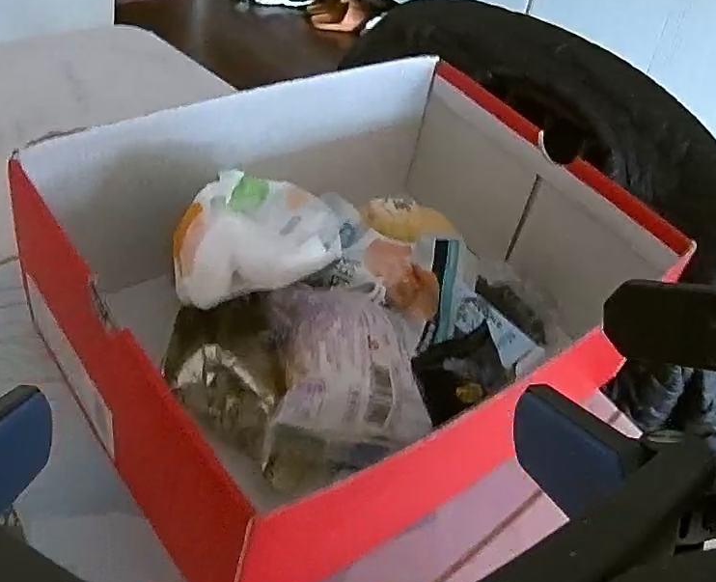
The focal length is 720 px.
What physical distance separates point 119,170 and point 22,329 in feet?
0.349

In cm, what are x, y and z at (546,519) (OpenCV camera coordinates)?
(9.7, 11.7, 35.0)

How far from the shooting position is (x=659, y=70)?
1.756 metres

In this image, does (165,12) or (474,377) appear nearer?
(474,377)

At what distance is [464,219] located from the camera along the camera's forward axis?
480 millimetres

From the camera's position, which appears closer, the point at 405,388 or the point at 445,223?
the point at 405,388

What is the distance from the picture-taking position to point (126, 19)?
7.593 feet

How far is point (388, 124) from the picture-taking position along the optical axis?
0.461m

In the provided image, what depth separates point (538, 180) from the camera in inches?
16.58

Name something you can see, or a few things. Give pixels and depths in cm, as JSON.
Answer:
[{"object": "red box", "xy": [138, 398], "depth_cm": 25.1}]

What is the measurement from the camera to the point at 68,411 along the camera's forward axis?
13.27 inches

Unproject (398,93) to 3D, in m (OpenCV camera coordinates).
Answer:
(0.027, -0.125, 0.449)

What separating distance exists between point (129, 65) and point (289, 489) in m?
0.429

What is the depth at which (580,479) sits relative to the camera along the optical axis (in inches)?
4.40

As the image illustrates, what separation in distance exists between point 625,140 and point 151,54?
17.86 inches

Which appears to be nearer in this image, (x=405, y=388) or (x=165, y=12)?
(x=405, y=388)

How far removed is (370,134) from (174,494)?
10.92 inches

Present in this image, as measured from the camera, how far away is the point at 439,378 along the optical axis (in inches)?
13.43
